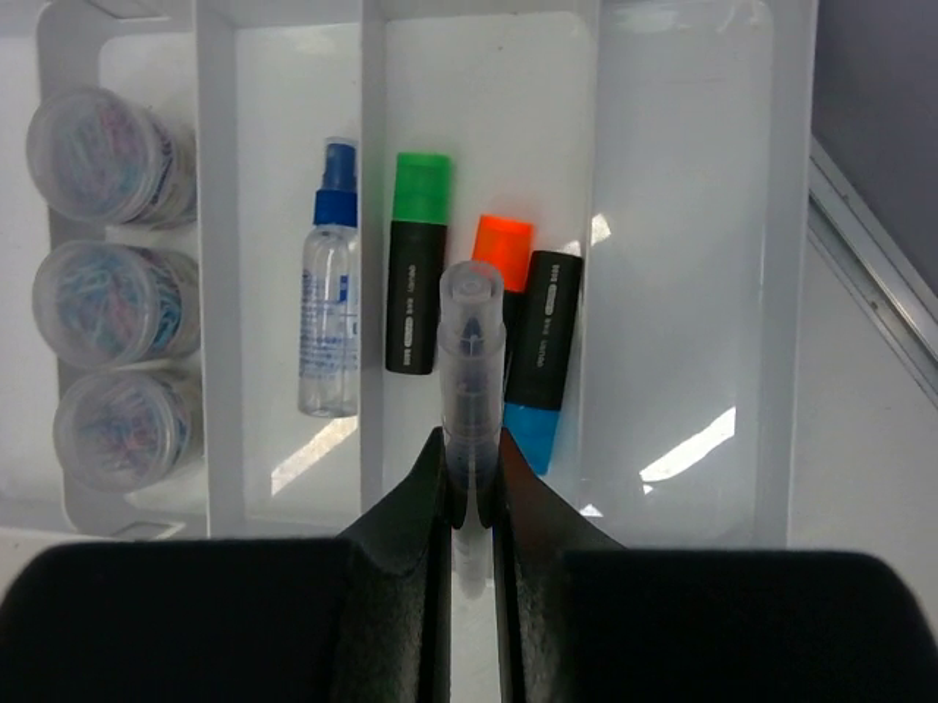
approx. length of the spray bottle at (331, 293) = 13.0 centimetres.
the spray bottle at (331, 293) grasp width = 2.7 centimetres.
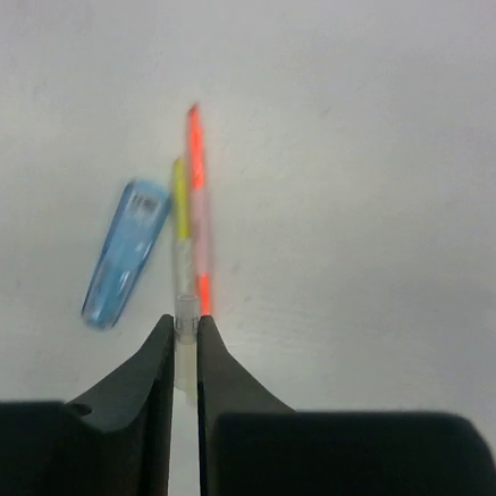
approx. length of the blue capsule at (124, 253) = 8.7 centimetres.
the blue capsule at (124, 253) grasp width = 2.4 centimetres.
